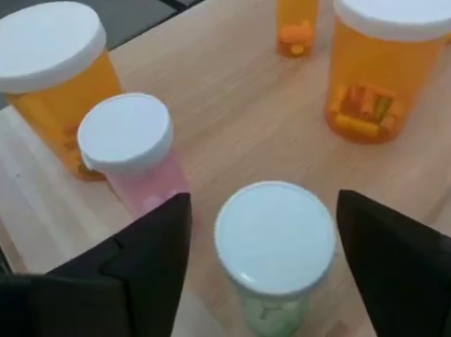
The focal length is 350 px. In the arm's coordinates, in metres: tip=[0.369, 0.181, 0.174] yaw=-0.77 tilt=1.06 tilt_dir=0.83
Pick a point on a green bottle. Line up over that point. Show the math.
Green bottle: pixel (272, 256)
Where the gripper would land: (262, 251)
Offset right in the image ≈ 0.000 m
Offset up in the image ≈ -0.028 m
Image right, in the arm's axes = (cos(yaw), sin(yaw)) = (cos(-0.77), sin(-0.77)) = (0.718, -0.696)
Image up, in the arm's axes = (-sin(yaw), cos(yaw)) = (0.696, 0.718)
Move = offset right × image right + offset up × image up = 0.000 × (0.718, -0.696) + (-0.028) × (0.696, 0.718) = (-0.019, -0.020) m
New position = tip + move = (0.369, 0.181) + (-0.019, -0.020) = (0.350, 0.161) m
Distance to move = √((-0.019)² + (-0.020)²) = 0.028 m
Lined up before the move (within 0.02 m)? 0.028 ≥ 0.02, so no
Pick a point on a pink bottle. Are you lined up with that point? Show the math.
Pink bottle: pixel (134, 154)
Where the gripper would land: (262, 251)
Offset right in the image ≈ -0.034 m
Offset up in the image ≈ 0.002 m
Image right, in the arm's axes = (cos(yaw), sin(yaw)) = (cos(-0.77), sin(-0.77)) = (0.718, -0.696)
Image up, in the arm's axes = (-sin(yaw), cos(yaw)) = (0.696, 0.718)
Move = offset right × image right + offset up × image up = -0.034 × (0.718, -0.696) + 0.002 × (0.696, 0.718) = (-0.023, 0.025) m
New position = tip + move = (0.369, 0.181) + (-0.023, 0.025) = (0.346, 0.206) m
Distance to move = √((-0.023)² + 0.025²) = 0.034 m
Lined up (within 0.02 m)? 0.034 ≥ 0.02, so no
